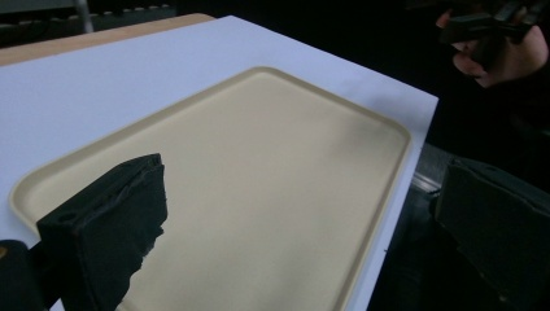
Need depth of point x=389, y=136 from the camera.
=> 393 mm.
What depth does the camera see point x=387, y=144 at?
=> 377 mm.
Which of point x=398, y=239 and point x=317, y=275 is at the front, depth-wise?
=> Point x=317, y=275.
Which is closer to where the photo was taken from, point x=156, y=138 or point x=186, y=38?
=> Point x=156, y=138.
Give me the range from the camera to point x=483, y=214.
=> 71 mm.
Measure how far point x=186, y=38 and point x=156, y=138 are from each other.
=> 308 mm.
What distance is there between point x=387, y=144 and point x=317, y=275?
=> 224 mm.
